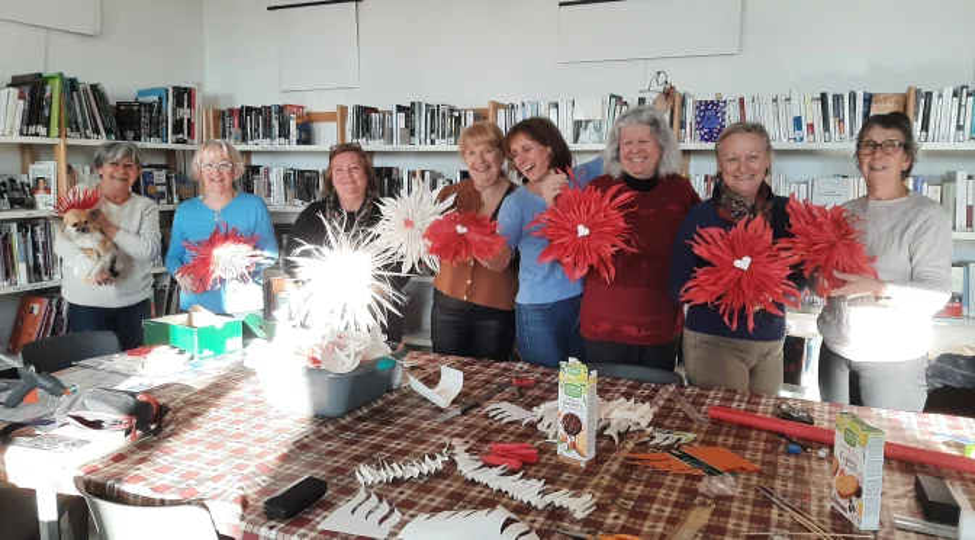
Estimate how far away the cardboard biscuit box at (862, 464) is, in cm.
126.3
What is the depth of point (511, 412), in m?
1.823
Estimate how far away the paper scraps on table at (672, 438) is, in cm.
165.6
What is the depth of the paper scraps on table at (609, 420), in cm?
175.1
